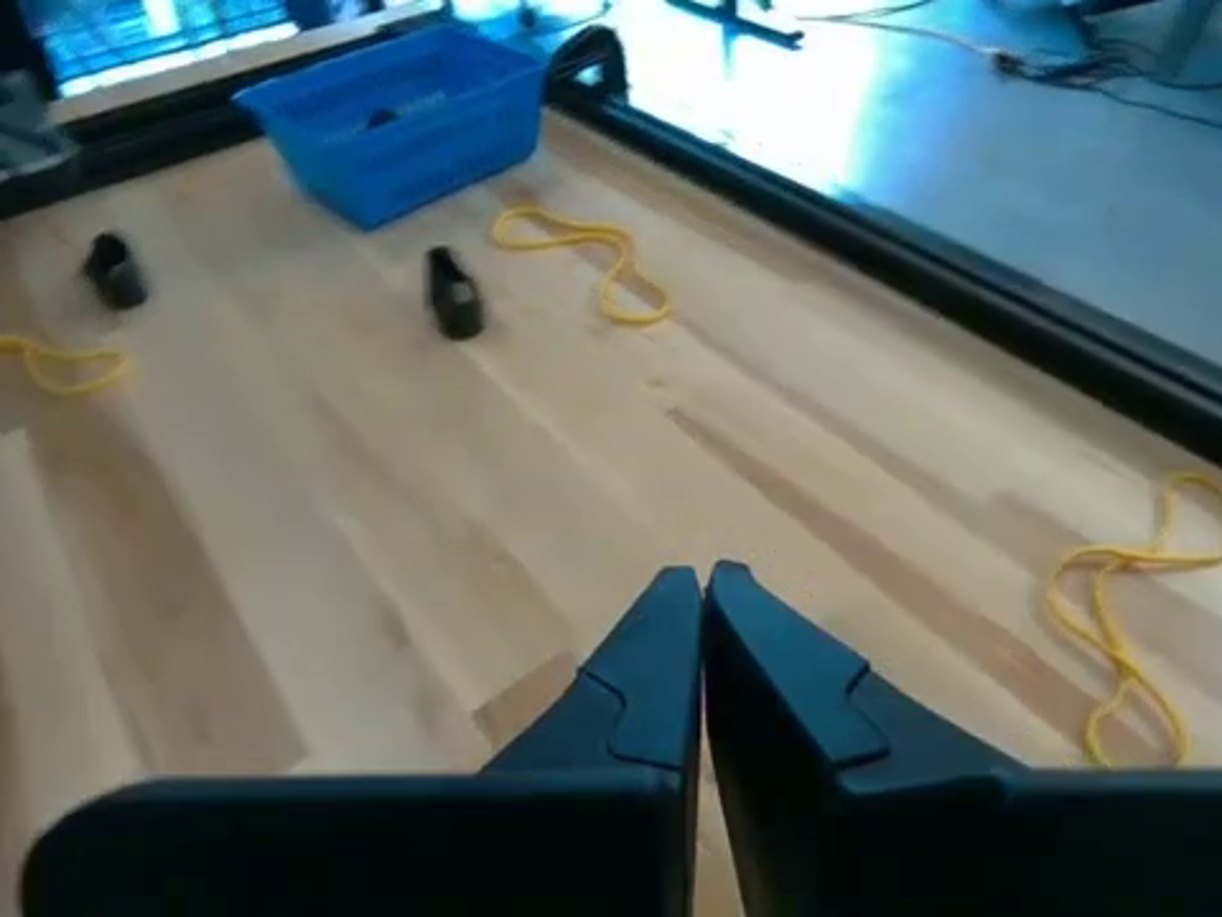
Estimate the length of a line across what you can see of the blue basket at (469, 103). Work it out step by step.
True span ≈ 15.7 cm
Edge pixels: (287, 165), (542, 77)
Span in pixels = √((542 - 287)² + (165 - 77)²) = 270 px
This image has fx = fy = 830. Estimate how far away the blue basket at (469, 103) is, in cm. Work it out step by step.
Depth = focal length × true span / span in pixels = 830 × 15.7 / 270 = 48.3 cm
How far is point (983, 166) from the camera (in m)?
2.225
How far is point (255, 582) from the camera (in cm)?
29.7
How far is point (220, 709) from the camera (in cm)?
26.3
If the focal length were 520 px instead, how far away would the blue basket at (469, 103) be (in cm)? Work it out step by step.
Depth = focal length × true span / span in pixels = 520 × 15.7 / 270 = 30.2 cm
